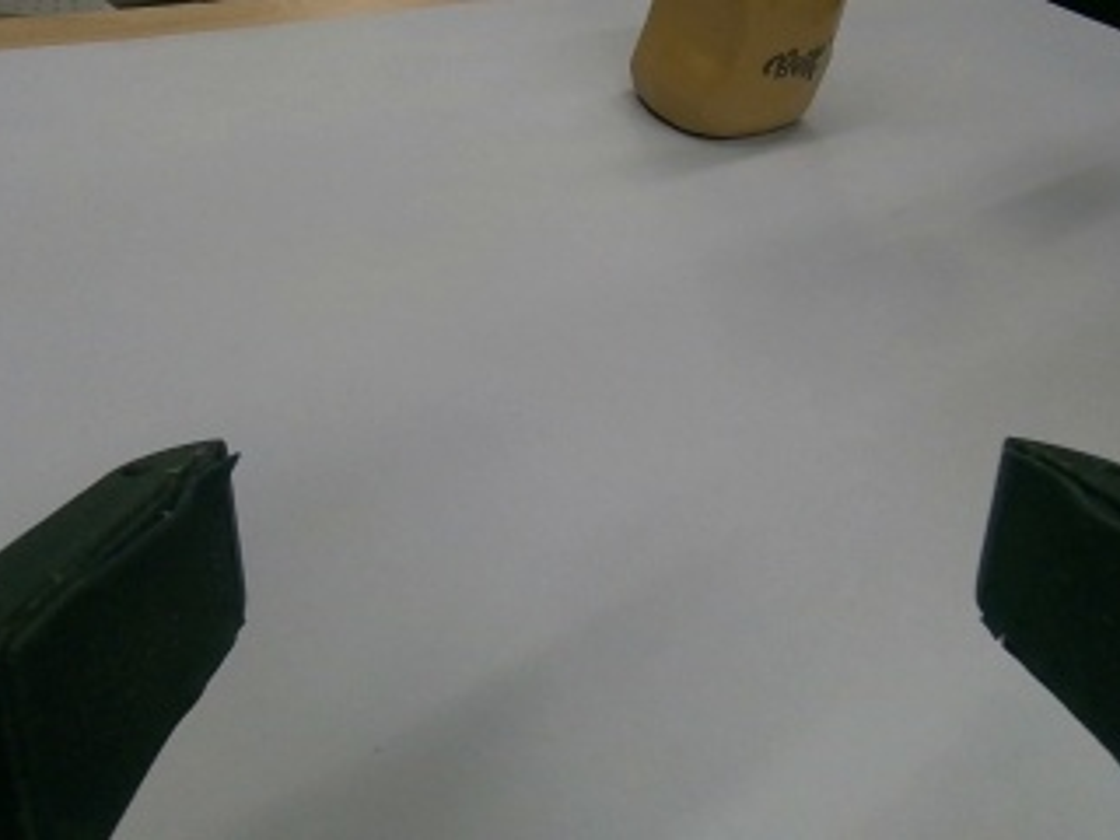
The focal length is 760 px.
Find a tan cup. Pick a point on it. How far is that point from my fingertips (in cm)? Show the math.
Where the fingertips would meet: pixel (594, 471), depth: about 11.4 cm
Tan cup: pixel (733, 61), depth: about 30.2 cm
Forward = object depth - fingertip depth = 30.2 - 11.4 = 18.8 cm
Right of the fingertips: about 7.2 cm
Down from the fingertips: about -15.1 cm
Distance = sqrt(forward^2 + right^2 + down^2) = sqrt(18.8^2 + 7.2^2 + (-15.1)^2) = 25.2 cm
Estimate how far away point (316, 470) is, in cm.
18.1
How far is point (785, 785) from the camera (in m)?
0.142
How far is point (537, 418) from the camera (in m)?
0.201
